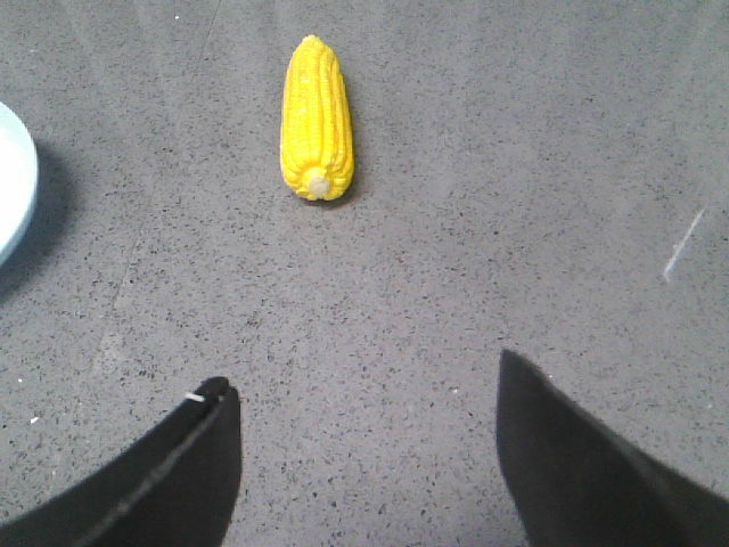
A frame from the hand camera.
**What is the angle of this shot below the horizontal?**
52°

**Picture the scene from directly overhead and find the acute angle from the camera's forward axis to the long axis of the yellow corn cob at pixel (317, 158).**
5°

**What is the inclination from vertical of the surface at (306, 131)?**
85°

